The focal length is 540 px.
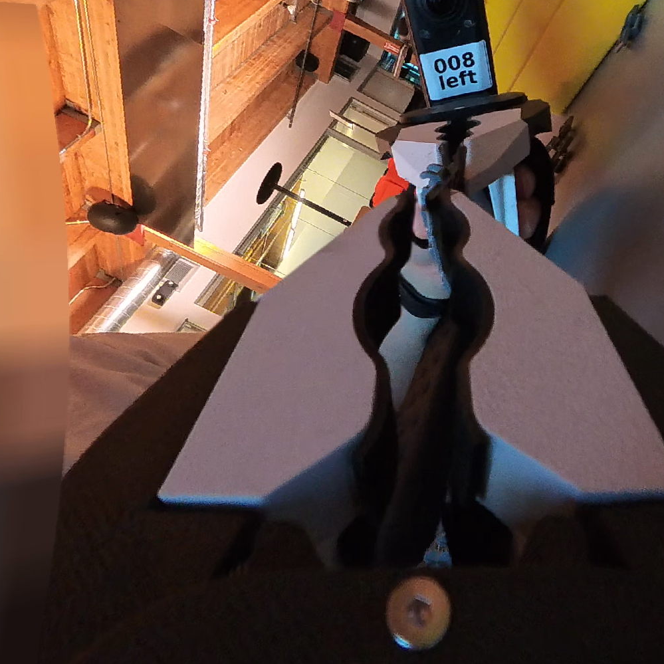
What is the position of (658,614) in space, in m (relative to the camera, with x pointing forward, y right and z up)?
(0.051, 0.031, -0.026)

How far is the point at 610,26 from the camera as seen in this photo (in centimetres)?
32.2

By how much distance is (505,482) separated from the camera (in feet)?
0.23

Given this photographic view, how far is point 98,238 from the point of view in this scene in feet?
17.35

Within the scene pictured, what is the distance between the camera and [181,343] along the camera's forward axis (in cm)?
50.2

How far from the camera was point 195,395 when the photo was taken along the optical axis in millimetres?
84

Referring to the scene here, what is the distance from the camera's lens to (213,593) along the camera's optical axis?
6.0 cm

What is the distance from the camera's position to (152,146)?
15.276ft

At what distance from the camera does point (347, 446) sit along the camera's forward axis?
74mm

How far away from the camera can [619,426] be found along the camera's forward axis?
7.0 centimetres
